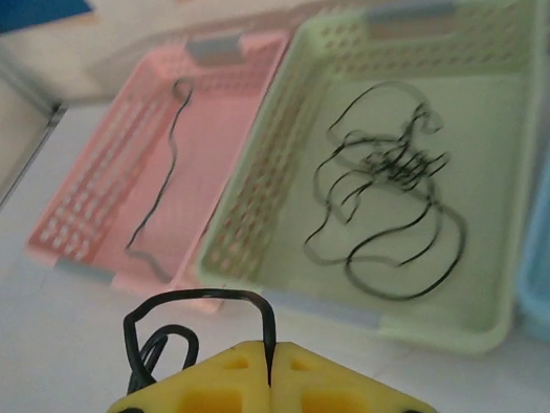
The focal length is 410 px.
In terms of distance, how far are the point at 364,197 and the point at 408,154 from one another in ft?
0.19

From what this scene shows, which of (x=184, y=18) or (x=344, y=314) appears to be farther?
(x=184, y=18)

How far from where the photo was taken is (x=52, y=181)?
0.60 meters

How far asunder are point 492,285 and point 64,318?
42.5cm

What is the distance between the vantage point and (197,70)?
51.3 cm

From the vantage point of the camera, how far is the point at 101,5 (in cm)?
53.3

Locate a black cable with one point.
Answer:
[200, 294]

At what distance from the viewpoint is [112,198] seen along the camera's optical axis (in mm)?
489

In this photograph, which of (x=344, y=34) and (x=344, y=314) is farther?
(x=344, y=34)

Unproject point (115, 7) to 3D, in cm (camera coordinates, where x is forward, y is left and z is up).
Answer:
(52.9, 20.5, 25.6)

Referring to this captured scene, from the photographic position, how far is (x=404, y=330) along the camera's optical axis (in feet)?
0.75

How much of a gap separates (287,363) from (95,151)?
44.9 cm

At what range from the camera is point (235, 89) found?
0.52 metres

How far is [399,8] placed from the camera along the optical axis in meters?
0.38

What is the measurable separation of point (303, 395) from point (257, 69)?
44.7cm

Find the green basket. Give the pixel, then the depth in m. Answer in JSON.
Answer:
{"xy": [258, 191], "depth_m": 0.370}

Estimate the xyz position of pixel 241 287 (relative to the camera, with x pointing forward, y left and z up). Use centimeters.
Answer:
(29.0, 2.4, -5.8)

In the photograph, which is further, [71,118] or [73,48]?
[71,118]

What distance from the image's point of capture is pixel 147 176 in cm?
51.4
